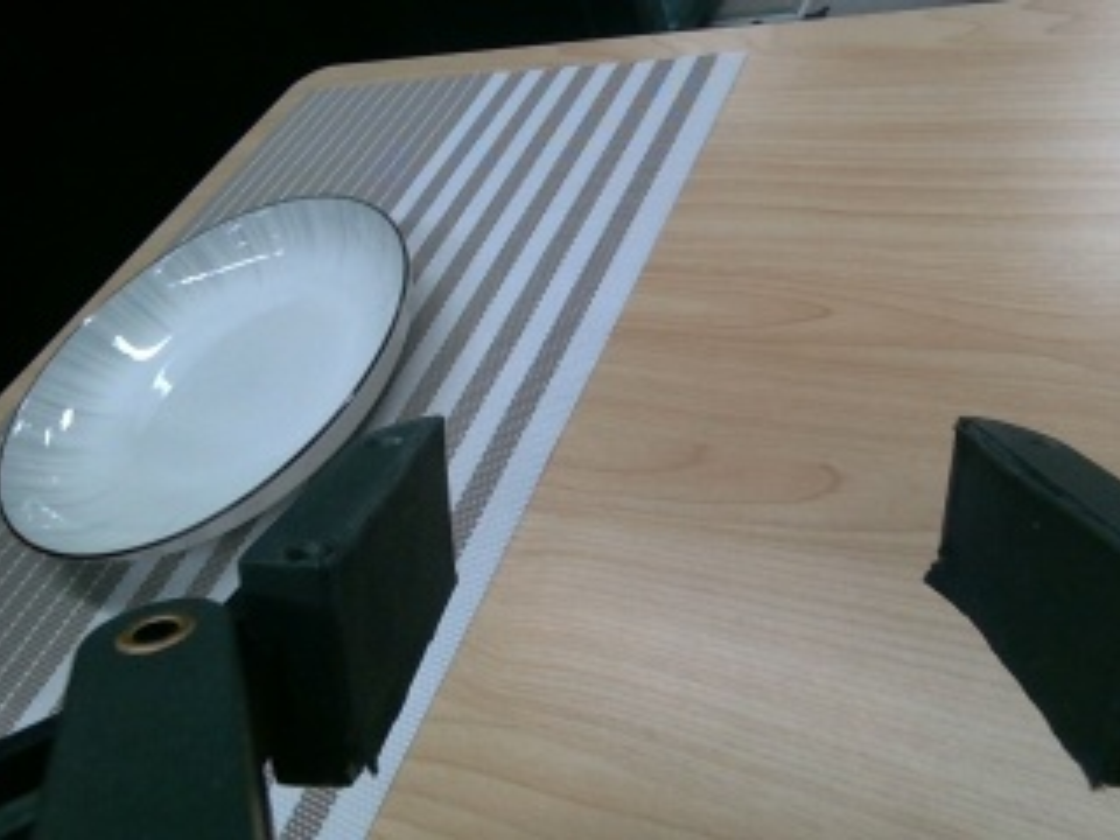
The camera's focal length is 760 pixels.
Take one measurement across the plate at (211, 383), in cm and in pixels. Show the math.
Physical size ≈ 17.1 cm
Edges: (14, 533), (400, 243)
Apparent size = √((400 - 14)² + (533 - 243)²) = 483 px
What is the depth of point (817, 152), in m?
0.305
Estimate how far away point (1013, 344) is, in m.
0.227
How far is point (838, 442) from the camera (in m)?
0.226
